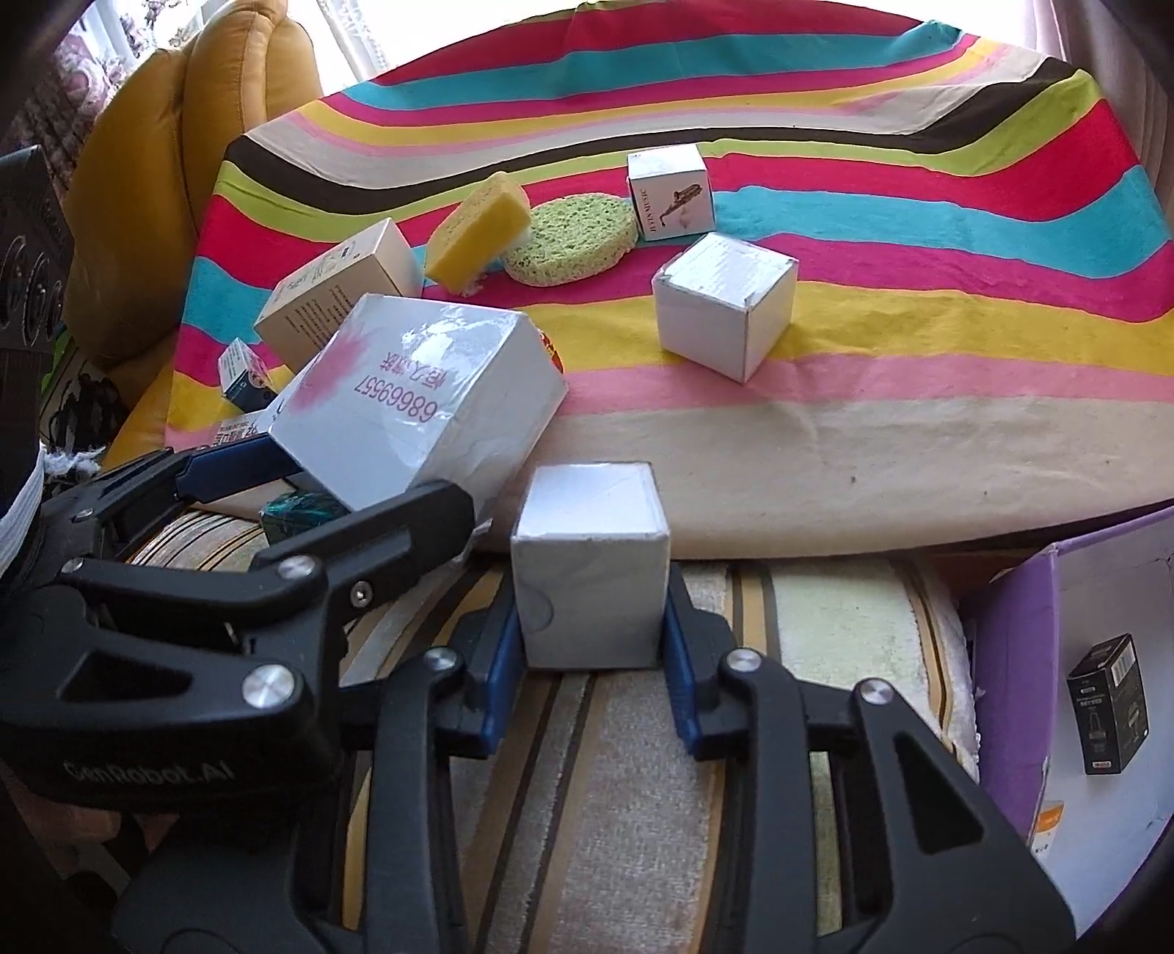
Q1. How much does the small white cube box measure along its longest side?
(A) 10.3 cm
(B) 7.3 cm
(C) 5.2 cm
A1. C

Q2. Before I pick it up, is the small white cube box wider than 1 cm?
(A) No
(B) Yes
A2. B

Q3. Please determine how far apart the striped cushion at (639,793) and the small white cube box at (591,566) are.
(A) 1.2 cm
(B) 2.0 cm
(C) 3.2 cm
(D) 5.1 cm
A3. D

